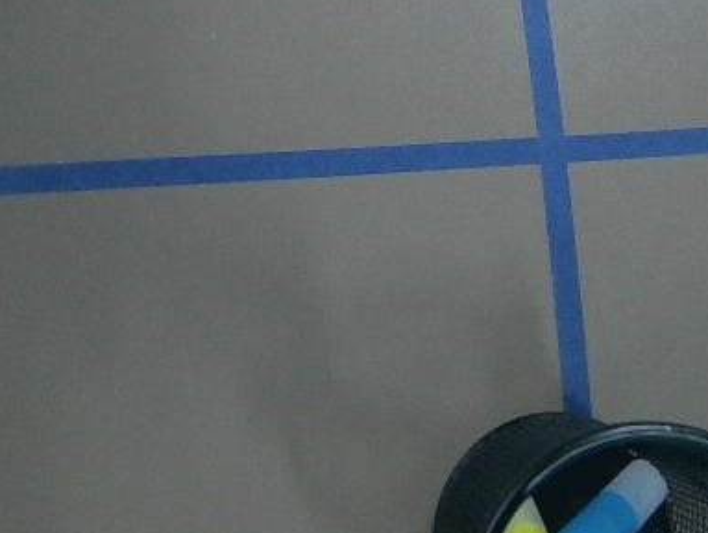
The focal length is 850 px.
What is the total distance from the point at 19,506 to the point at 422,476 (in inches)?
5.10

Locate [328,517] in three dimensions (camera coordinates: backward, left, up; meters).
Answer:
(-0.290, 0.008, -0.083)

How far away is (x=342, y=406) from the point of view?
0.963 ft

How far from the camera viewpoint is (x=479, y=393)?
0.967ft

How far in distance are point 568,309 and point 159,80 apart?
165 mm

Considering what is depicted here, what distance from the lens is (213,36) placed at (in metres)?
0.306

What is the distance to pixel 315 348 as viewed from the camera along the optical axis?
0.295 meters

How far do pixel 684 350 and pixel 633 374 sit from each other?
0.021 meters

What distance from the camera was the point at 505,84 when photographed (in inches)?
12.03

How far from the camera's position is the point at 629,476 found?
26.4 cm

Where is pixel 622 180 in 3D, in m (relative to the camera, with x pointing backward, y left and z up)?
(-0.303, -0.098, 0.031)

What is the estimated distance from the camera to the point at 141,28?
305 mm

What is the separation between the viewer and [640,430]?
203 millimetres

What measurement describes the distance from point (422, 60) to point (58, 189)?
134 millimetres

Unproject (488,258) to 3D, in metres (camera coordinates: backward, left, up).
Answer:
(-0.299, -0.048, 0.003)

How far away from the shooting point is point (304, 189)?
30.1cm

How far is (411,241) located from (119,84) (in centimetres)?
11.5

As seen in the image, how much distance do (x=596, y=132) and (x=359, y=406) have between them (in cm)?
13.0
